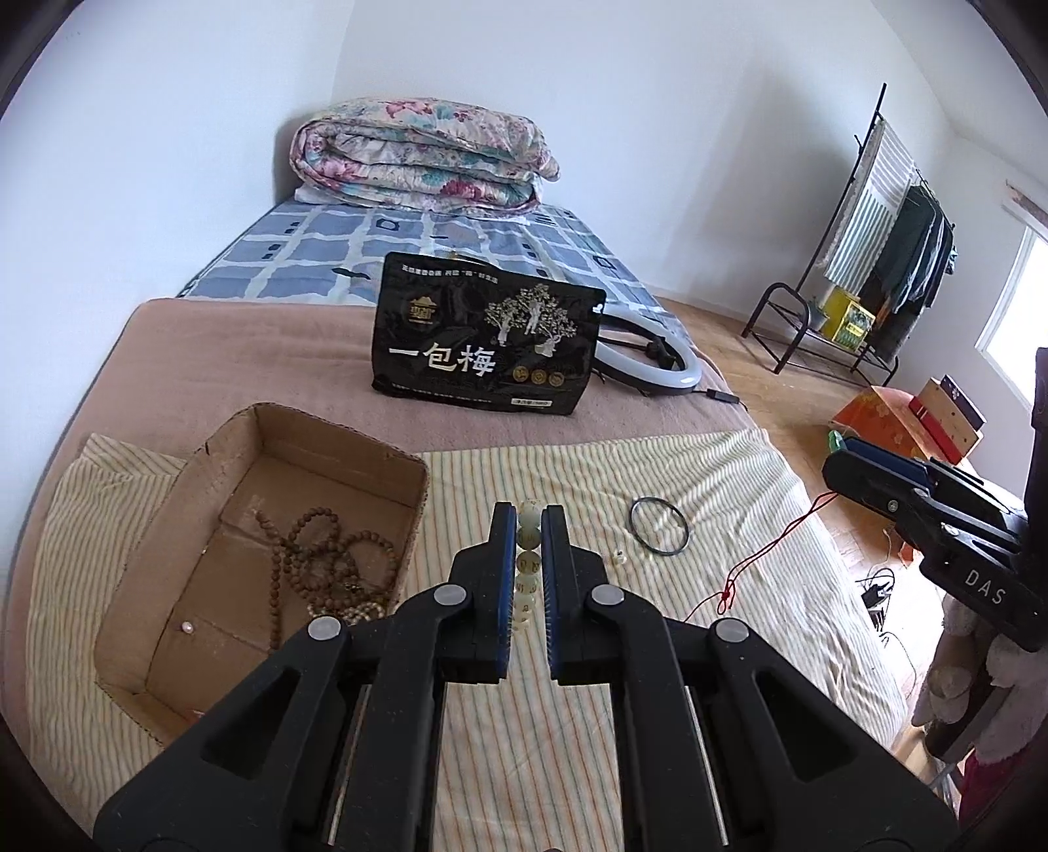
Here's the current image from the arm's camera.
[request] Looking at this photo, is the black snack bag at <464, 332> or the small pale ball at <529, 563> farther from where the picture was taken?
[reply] The black snack bag
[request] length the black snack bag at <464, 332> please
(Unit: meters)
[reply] 0.232m
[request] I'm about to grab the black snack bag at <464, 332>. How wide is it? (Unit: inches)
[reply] 6.0in
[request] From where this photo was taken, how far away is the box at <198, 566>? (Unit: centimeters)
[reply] 21.4cm
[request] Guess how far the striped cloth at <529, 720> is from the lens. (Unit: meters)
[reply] 0.221m
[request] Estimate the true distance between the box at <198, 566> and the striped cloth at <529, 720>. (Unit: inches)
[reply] 10.5in
